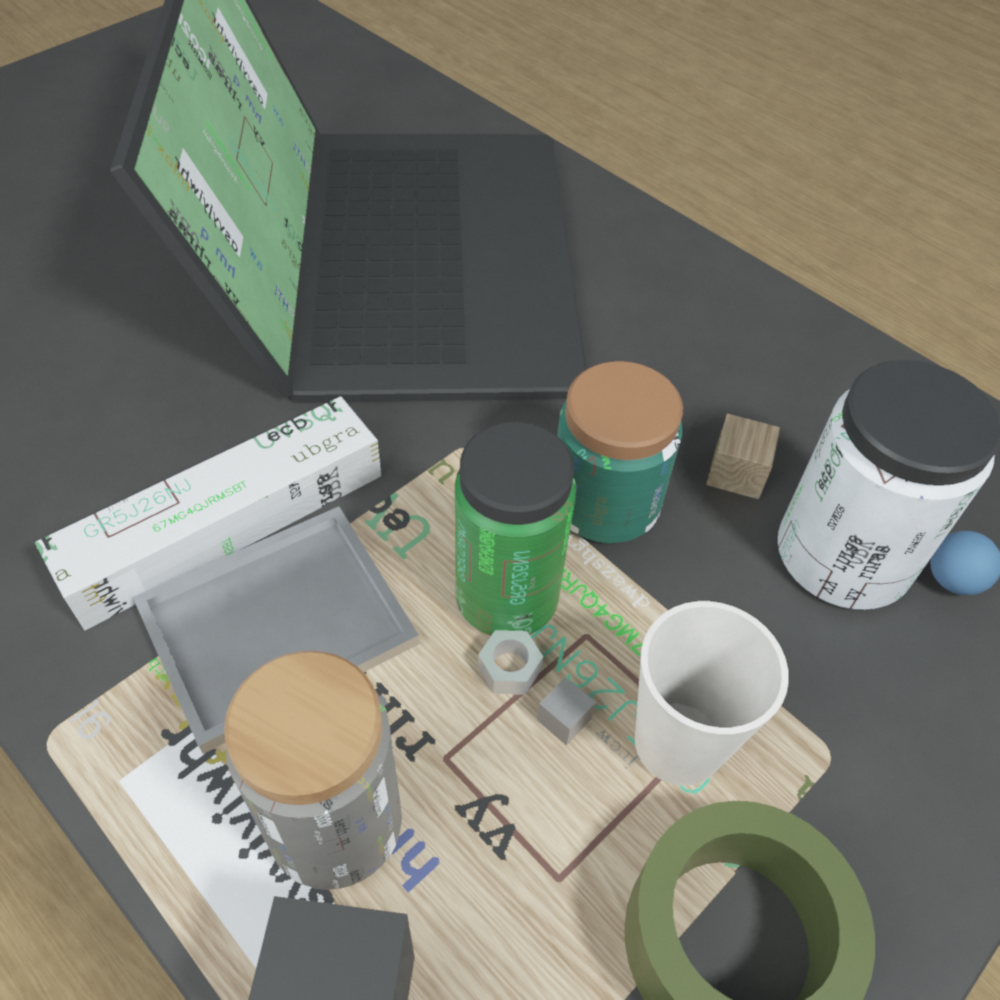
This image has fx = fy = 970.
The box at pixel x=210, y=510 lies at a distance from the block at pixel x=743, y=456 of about 336 mm.
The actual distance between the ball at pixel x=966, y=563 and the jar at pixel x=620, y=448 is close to 225 mm.
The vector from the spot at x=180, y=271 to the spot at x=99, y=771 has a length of 410 mm.
